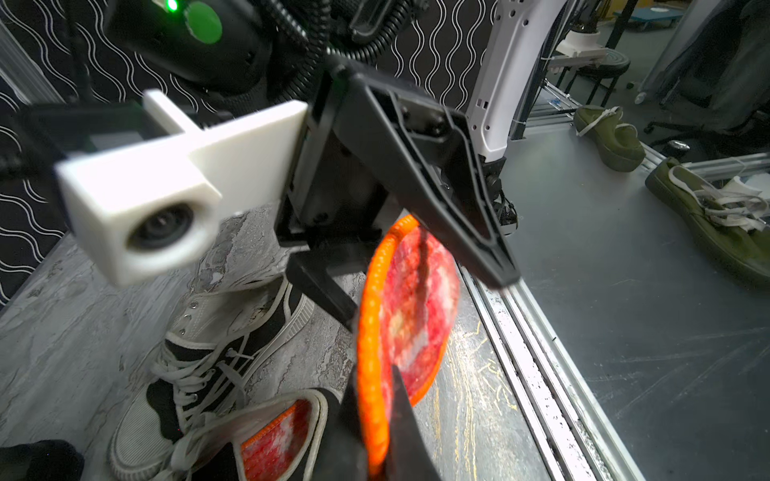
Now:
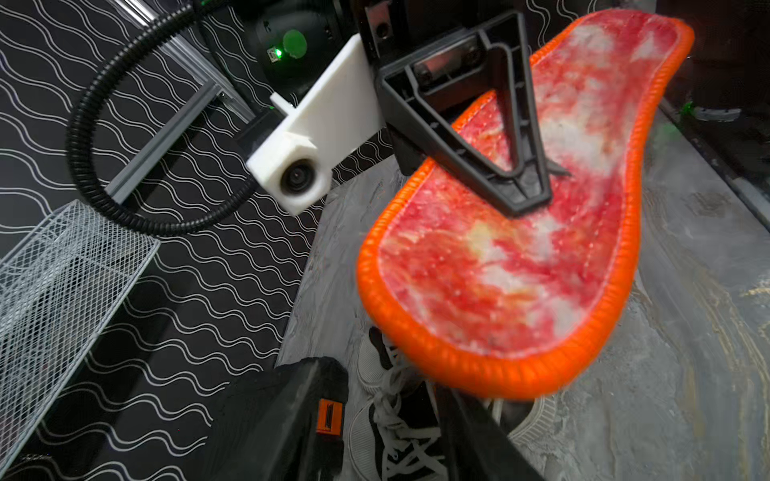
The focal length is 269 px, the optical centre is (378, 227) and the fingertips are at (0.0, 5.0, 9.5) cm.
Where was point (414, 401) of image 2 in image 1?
[212, 472]
